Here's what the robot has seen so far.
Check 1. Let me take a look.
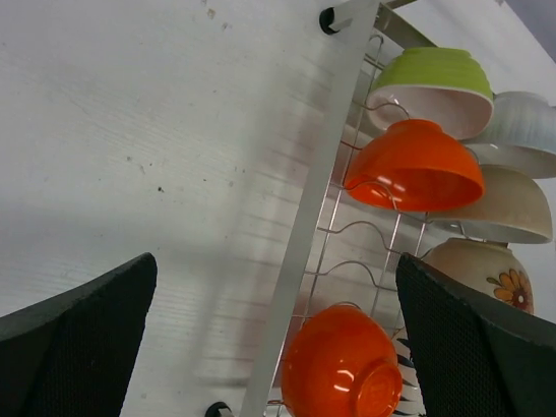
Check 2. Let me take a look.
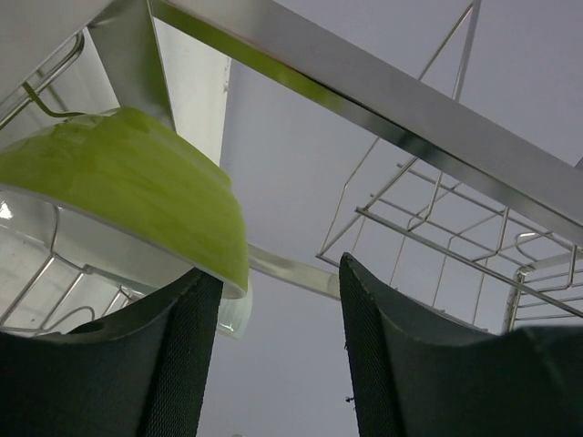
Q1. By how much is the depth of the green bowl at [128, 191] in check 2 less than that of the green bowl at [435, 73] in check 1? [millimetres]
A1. 193 mm

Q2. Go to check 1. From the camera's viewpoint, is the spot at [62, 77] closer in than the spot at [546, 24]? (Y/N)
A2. Y

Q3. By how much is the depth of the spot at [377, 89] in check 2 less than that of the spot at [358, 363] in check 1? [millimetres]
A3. 198 mm

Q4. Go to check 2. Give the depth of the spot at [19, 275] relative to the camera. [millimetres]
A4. 224 mm

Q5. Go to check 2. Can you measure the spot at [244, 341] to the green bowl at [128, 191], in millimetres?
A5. 742 mm

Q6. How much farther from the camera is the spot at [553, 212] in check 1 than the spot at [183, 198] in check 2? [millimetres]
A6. 541 mm

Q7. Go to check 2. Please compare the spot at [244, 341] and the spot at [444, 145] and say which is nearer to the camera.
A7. the spot at [444, 145]

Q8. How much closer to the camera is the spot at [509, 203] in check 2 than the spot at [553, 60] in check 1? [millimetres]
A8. 508 mm

